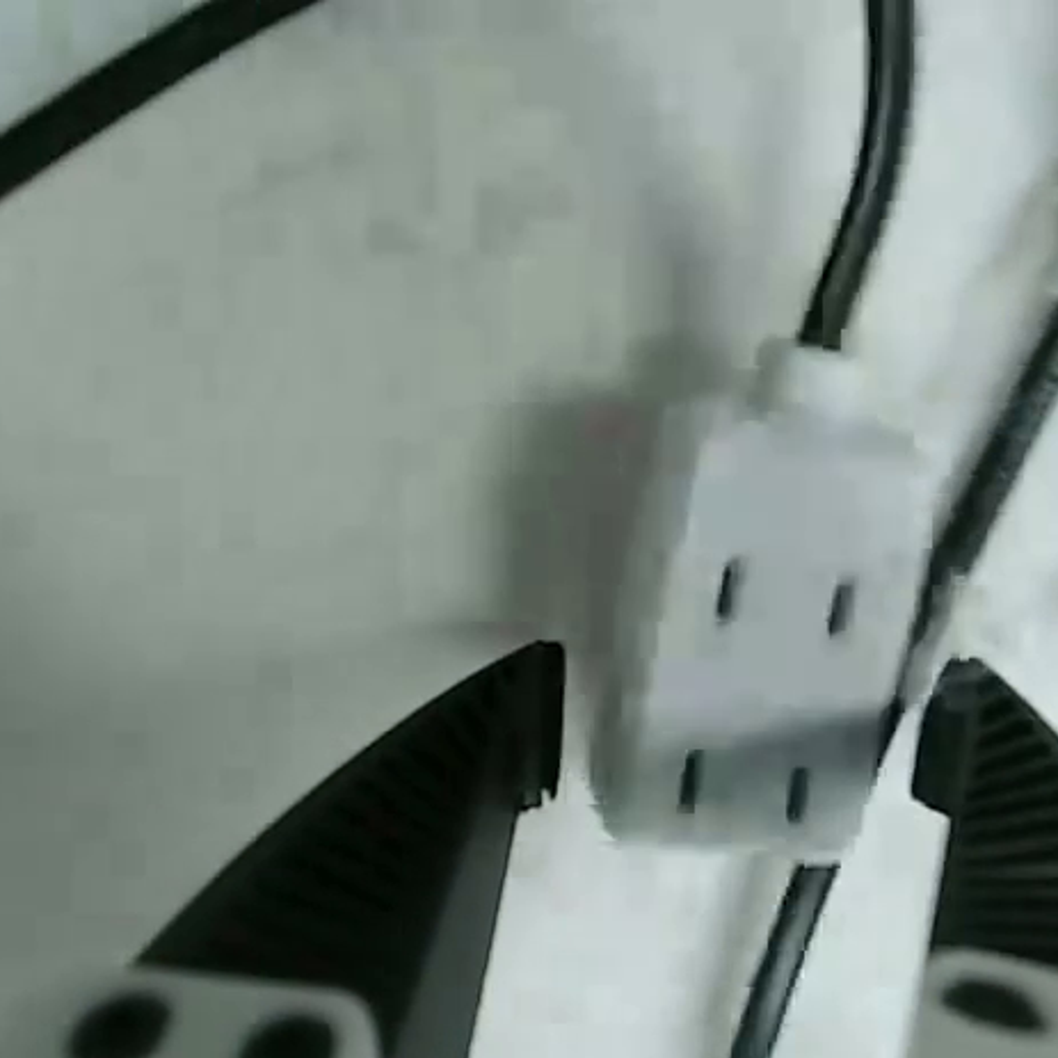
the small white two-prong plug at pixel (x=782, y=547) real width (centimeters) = 3
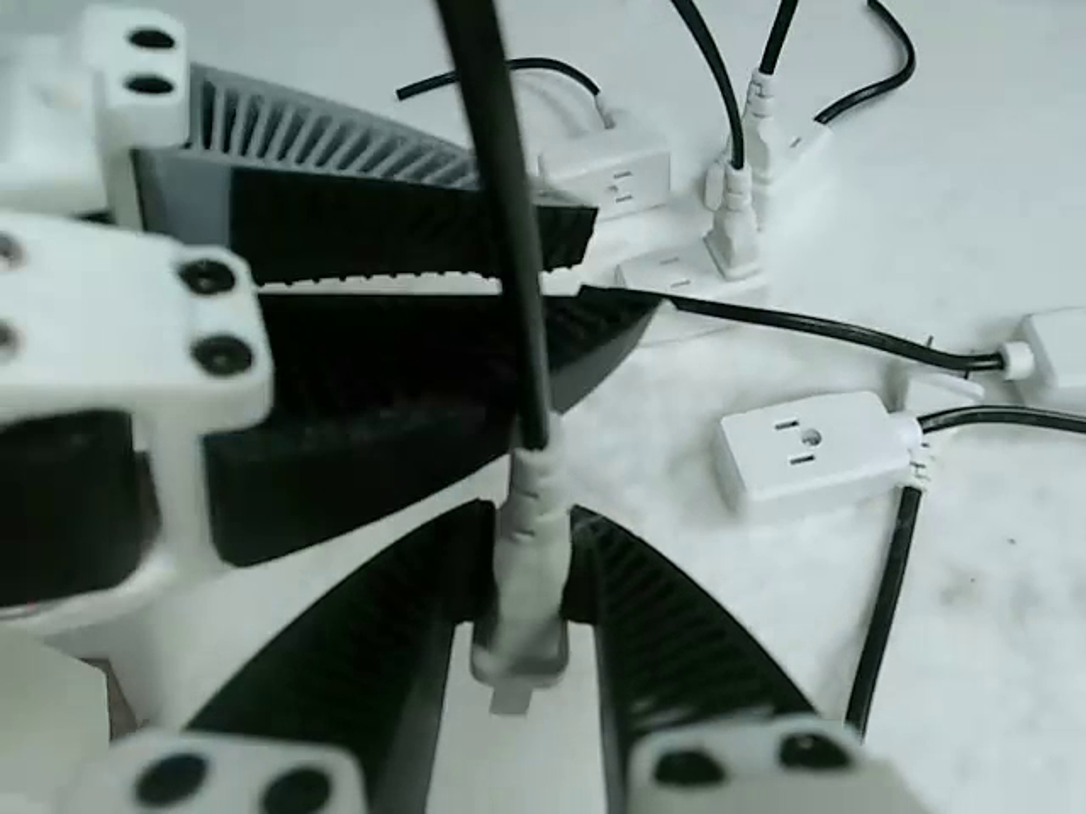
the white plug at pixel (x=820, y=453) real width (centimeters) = 3
